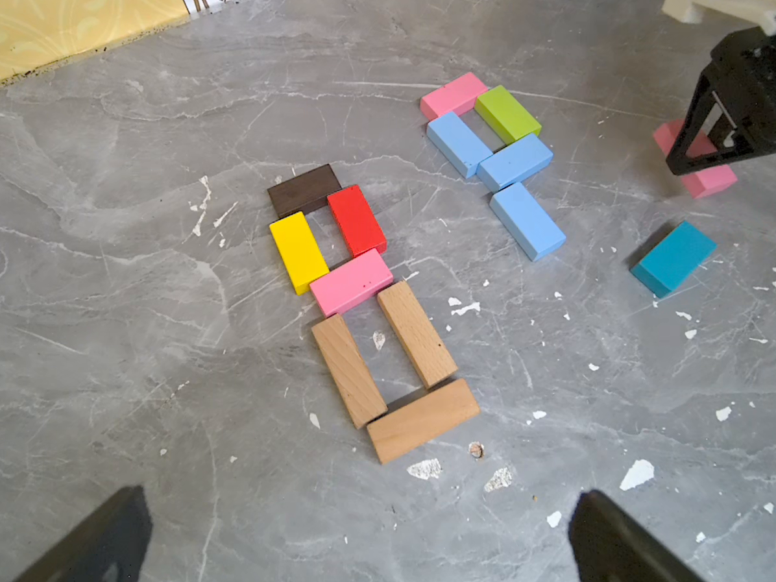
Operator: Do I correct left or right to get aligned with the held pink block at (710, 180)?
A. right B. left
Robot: A.
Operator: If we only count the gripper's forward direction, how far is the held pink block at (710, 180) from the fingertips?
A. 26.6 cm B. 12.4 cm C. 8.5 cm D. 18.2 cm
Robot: A.
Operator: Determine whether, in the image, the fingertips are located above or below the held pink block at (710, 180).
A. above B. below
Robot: B.
